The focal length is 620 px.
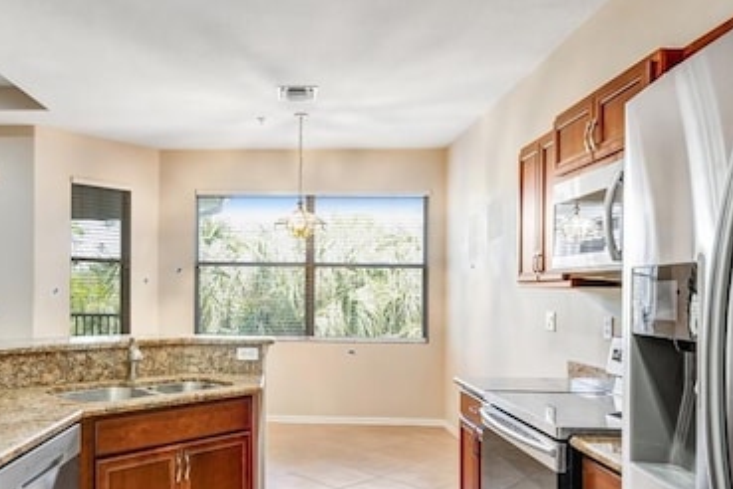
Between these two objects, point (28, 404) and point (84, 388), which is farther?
point (84, 388)

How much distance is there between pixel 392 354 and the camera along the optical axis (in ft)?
21.0

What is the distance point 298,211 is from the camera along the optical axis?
534 centimetres

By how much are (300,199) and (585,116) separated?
13.0 feet

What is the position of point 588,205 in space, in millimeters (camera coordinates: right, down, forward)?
(867, -145, 2691)

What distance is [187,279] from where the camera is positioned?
247 inches

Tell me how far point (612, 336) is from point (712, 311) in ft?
6.90

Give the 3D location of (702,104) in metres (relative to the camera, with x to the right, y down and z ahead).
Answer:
(0.64, -0.27, 1.36)

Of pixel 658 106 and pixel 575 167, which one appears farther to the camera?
pixel 575 167

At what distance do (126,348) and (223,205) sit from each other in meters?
3.56

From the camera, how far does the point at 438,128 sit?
5.74 meters

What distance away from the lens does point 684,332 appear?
4.65 ft

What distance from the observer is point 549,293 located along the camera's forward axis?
157 inches

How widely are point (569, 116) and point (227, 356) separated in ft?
6.78

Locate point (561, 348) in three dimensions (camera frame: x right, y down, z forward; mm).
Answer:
(1089, 611, 3758)

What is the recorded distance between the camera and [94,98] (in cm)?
450

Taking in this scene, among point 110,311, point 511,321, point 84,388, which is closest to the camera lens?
point 84,388

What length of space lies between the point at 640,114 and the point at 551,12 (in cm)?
204

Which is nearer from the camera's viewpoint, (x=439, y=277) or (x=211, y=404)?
(x=211, y=404)

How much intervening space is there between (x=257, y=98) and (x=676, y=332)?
3.79 metres

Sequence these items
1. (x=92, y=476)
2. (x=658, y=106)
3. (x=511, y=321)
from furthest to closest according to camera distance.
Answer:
(x=511, y=321) > (x=92, y=476) > (x=658, y=106)

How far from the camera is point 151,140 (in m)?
5.89

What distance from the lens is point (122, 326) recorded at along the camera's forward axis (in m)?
5.82
